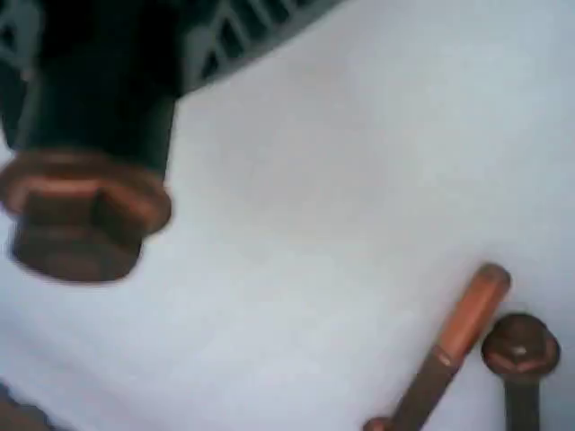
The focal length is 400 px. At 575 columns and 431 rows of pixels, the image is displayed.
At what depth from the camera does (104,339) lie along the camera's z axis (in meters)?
0.19

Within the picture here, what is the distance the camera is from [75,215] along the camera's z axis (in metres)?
0.06

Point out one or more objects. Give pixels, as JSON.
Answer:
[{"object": "long-shaft bolt", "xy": [464, 327]}, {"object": "head-up bolt", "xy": [519, 349]}]

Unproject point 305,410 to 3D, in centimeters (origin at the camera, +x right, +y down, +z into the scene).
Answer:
(0.4, 9.4, 19.5)

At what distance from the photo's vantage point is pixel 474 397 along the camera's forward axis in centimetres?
21.1

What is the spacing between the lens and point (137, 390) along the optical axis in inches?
7.34

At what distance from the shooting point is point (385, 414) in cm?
20.4

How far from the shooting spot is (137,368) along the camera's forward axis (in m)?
0.19

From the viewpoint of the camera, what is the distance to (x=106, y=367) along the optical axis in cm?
18.7

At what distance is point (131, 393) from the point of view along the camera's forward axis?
0.605 ft

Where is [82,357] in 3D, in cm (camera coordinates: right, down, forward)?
(-9.9, 6.5, 18.7)
